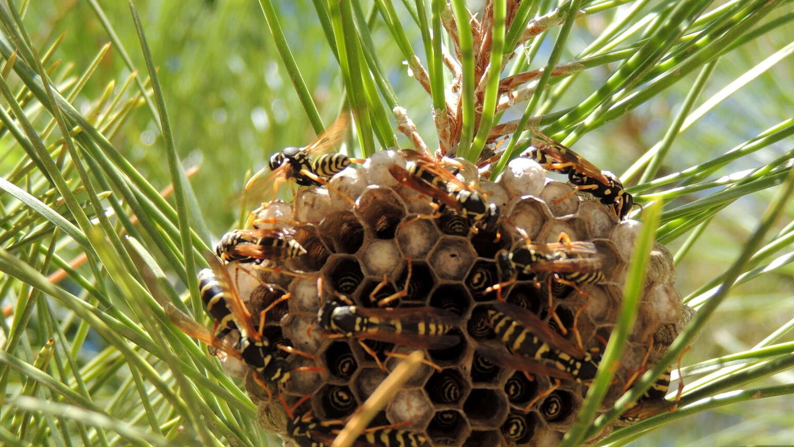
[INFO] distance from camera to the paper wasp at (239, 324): 16 cm
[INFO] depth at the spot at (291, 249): 15 cm
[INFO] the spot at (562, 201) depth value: 16 cm
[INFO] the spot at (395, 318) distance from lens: 14 cm
